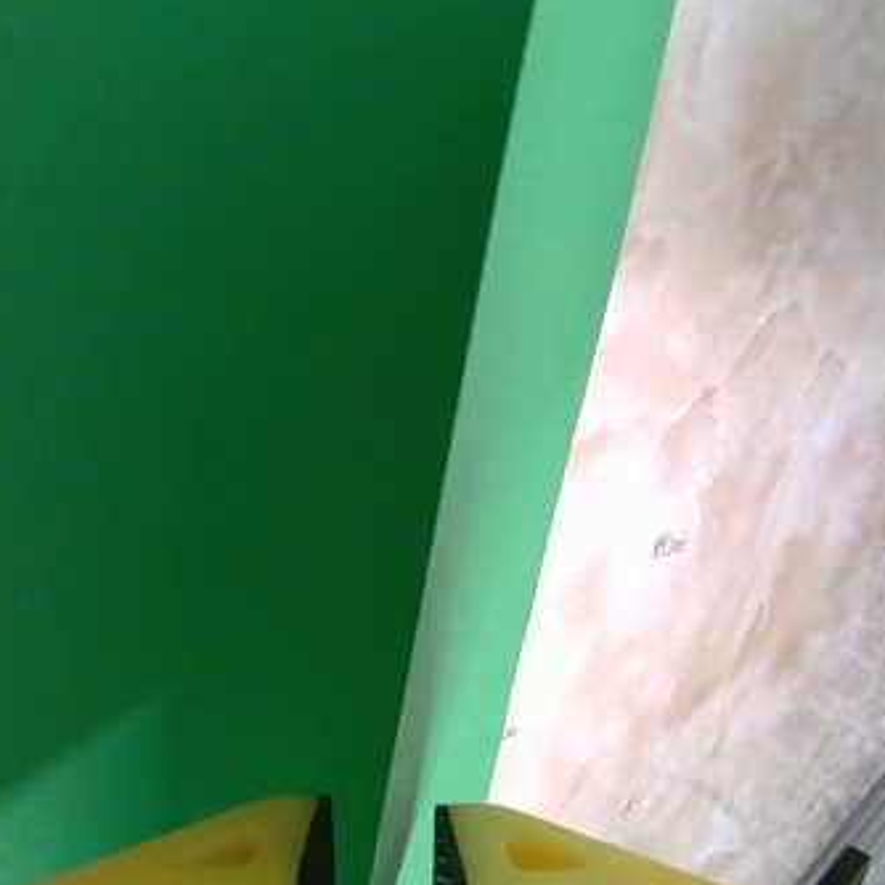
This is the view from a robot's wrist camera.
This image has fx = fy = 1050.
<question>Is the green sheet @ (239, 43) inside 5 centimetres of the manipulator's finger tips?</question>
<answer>Nope</answer>
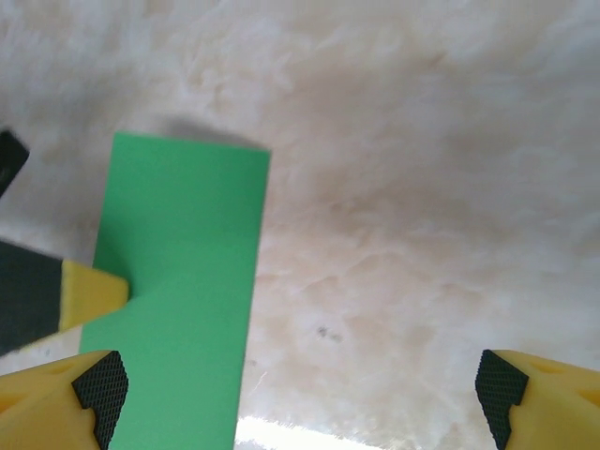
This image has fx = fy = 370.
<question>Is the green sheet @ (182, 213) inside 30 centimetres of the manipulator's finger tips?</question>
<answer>Yep</answer>
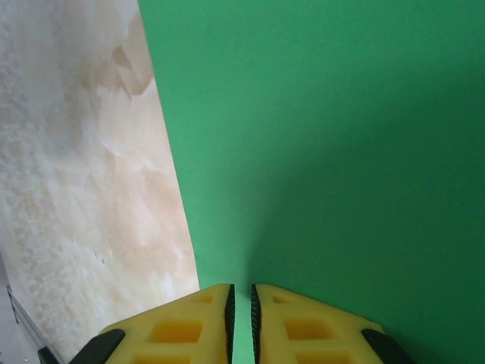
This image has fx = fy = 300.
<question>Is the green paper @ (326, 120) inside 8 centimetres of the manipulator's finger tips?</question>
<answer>Yep</answer>
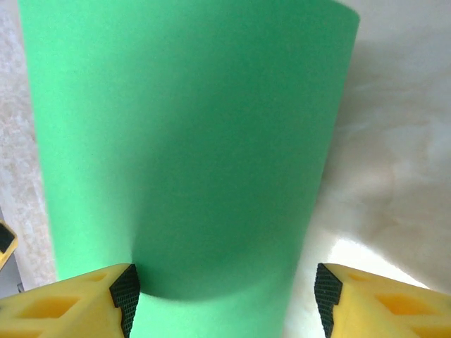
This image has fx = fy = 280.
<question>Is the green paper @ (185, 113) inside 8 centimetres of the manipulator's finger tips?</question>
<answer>Yep</answer>
